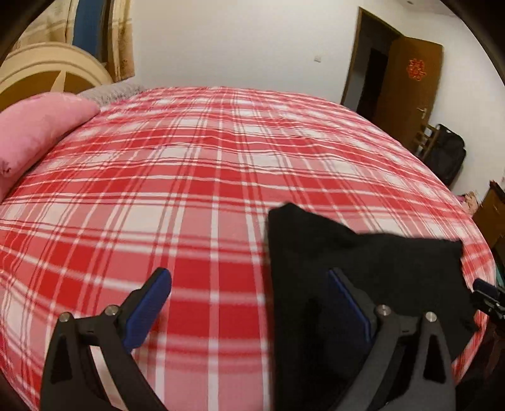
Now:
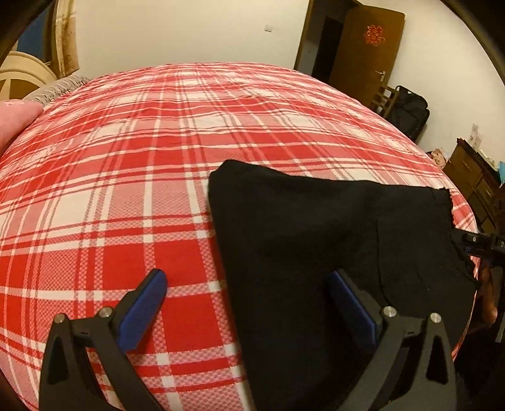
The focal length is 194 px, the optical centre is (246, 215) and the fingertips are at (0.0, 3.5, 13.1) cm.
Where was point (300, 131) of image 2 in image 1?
[342, 179]
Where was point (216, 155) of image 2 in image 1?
[271, 195]
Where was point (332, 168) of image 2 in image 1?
[364, 216]
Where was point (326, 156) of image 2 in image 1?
[360, 205]
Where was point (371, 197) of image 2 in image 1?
[393, 247]
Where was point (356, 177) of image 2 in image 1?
[383, 227]
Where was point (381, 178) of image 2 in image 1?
[406, 229]
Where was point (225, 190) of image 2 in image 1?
[283, 230]
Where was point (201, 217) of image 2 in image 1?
[256, 246]
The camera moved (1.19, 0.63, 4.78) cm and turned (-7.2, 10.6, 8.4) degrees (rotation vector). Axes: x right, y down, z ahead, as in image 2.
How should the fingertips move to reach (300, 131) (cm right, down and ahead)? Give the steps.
In image 1: (342, 179)
Lens distortion: too large to triangulate
Estimated depth ≈ 27.9 cm
Right of the camera ≈ 8.7 cm
Down from the camera ≈ -13.3 cm
From the fingertips = (right, down, depth) - fingertips = (8.7, -13.3, 27.9) - (0.0, 3.5, 13.1) = (8.7, -16.8, 14.8) cm
Between the fingers? no
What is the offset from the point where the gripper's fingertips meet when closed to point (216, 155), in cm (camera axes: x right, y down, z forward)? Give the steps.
In image 1: (271, 195)
Lens distortion: too large to triangulate
Estimated depth ≈ 20.8 cm
Right of the camera ≈ -3.4 cm
Down from the camera ≈ -6.7 cm
From the fingertips = (right, down, depth) - fingertips = (-3.4, -6.7, 20.8) - (0.0, 3.5, 13.1) = (-3.4, -10.2, 7.7) cm
Between the fingers? no
